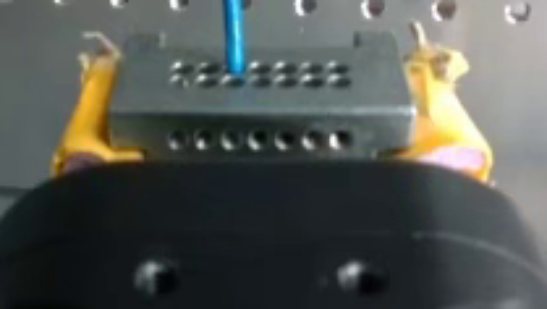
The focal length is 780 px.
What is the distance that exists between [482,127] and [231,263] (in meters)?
0.173

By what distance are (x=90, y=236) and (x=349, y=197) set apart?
2.9 centimetres

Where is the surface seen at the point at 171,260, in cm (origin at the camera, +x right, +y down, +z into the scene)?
(-1.0, 1.1, 7.9)

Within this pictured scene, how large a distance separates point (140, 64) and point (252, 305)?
0.068 metres

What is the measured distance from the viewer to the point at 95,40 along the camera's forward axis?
254 mm

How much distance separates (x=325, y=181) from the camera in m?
0.089

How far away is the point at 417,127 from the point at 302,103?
2.0 cm

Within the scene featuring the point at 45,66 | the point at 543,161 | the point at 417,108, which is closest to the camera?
the point at 417,108

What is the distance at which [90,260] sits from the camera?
79mm

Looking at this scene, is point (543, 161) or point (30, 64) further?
point (30, 64)

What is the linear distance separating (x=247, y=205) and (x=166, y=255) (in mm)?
11

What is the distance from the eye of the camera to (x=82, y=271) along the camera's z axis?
0.254 ft

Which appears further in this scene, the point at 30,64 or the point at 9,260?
the point at 30,64

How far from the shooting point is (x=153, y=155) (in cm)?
12.6

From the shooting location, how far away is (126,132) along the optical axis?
0.123m

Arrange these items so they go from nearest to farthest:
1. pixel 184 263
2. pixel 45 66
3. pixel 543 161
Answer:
pixel 184 263 < pixel 543 161 < pixel 45 66

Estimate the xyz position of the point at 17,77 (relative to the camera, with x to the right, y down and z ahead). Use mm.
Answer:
(-87, -26, 264)

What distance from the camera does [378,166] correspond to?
0.092 metres

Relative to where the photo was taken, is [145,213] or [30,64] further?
[30,64]

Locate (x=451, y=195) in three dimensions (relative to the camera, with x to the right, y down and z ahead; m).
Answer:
(0.020, 0.005, 0.089)

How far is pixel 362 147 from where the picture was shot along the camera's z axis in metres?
0.126

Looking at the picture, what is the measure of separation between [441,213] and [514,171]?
0.162 m

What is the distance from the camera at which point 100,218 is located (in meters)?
0.084
